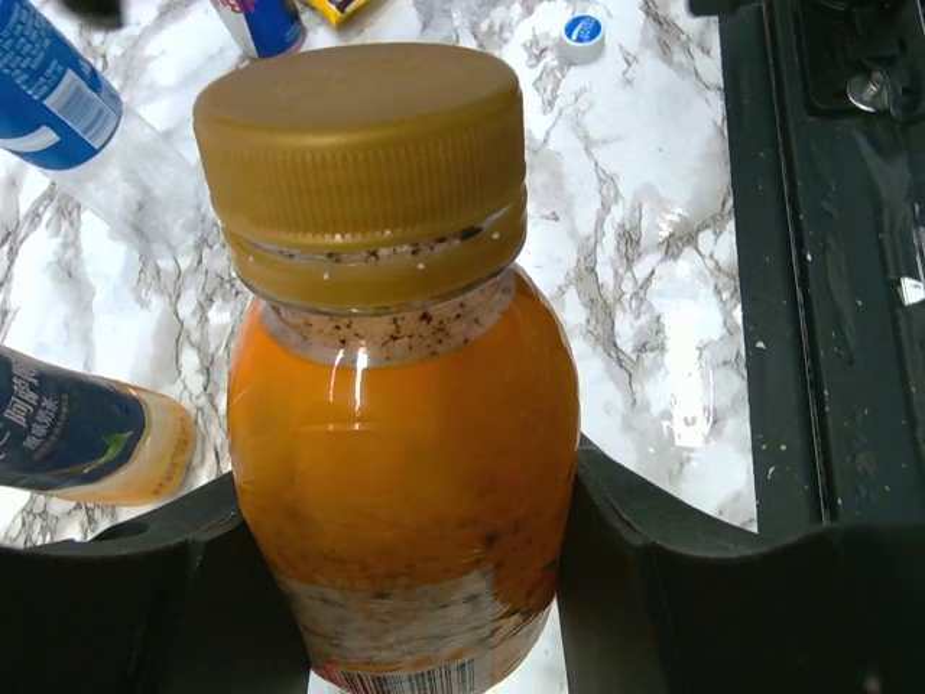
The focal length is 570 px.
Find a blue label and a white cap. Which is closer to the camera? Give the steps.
Blue label: pixel (59, 107), depth ~ 26.9 cm
White cap: pixel (583, 32), depth ~ 37.7 cm
Comparison: 26.9 < 37.7
Closer to the camera: blue label
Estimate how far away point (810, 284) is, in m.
0.322
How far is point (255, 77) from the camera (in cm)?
6.8
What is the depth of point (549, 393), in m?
0.082
